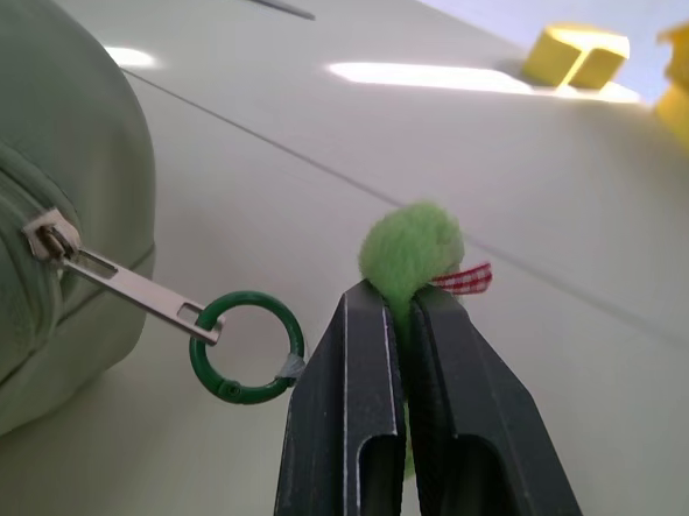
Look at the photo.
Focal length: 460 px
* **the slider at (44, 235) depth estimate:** 4 inches
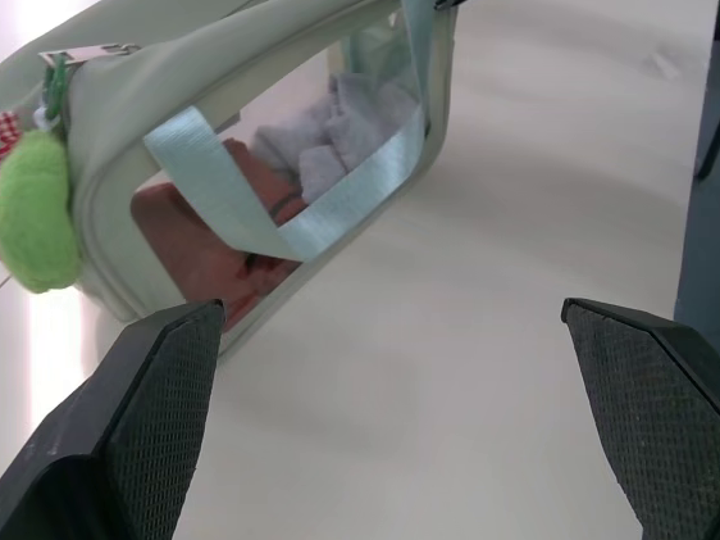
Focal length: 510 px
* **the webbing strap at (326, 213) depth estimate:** 10 inches
